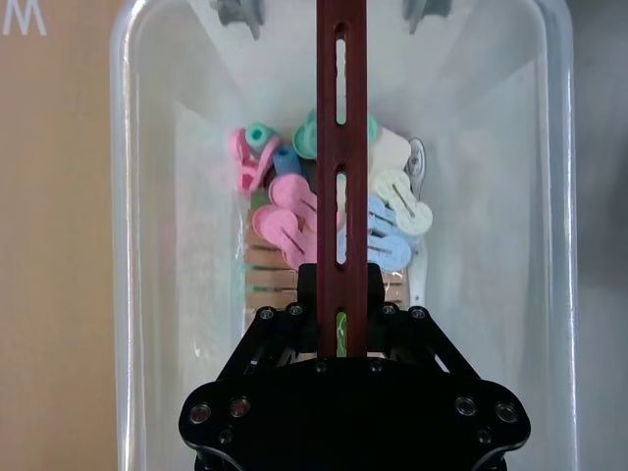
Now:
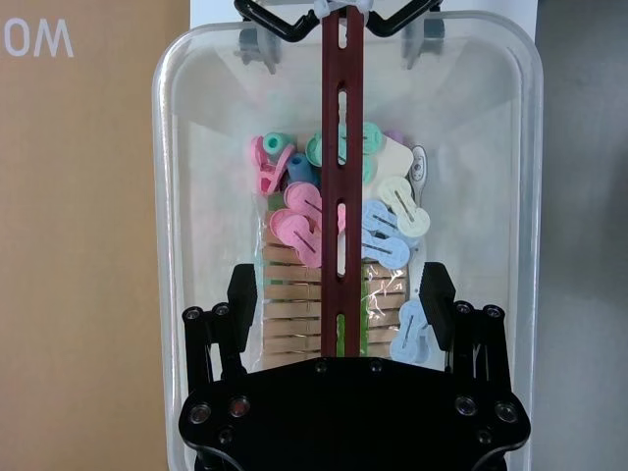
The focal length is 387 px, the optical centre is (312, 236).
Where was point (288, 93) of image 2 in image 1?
[273, 70]
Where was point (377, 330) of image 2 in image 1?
hidden
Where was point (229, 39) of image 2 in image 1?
out of view
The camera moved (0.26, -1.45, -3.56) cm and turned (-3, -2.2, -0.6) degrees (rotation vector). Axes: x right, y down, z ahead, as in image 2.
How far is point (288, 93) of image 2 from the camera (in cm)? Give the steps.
In image 1: (273, 70)
Lens distortion: small
With the camera's turn undone = (273, 70) rotated by (3, 2.2, 0.6) degrees = (289, 46)
Parallax in y = 46 − 93 = -47 px
Pixels from centre = 46 − 236 = -190 px
Depth = (focal length × move down − pixels from centre × move ahead) ÷ parallax = (387 × (-1.45) − (-190) × (-3.56)) ÷ (-47) = (-561.15 − 676.4) ÷ (-47) = -1237.55 ÷ (-47) = 26.3 cm
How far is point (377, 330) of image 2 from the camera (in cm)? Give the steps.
In image 1: hidden, so can't triangulate
Depth by eye ≈ 33.3 cm
